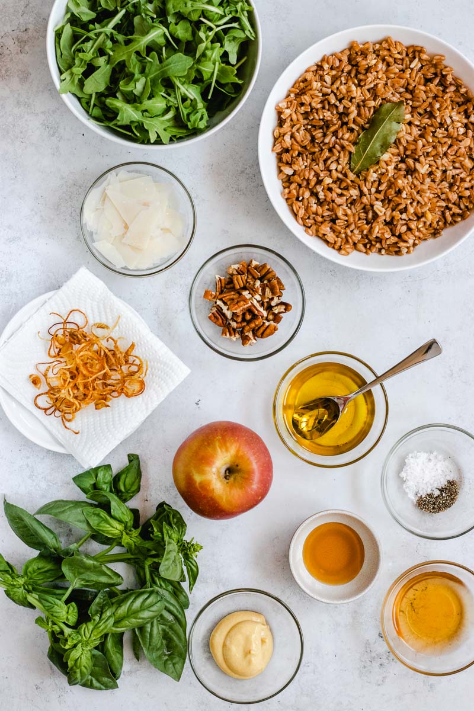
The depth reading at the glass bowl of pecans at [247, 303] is 66.1 cm.
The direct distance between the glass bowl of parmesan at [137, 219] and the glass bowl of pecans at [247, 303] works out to 10.7 cm.
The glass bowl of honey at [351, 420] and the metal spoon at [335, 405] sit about 2.6 cm from each other.
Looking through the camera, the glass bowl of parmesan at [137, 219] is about 64.9 cm away.
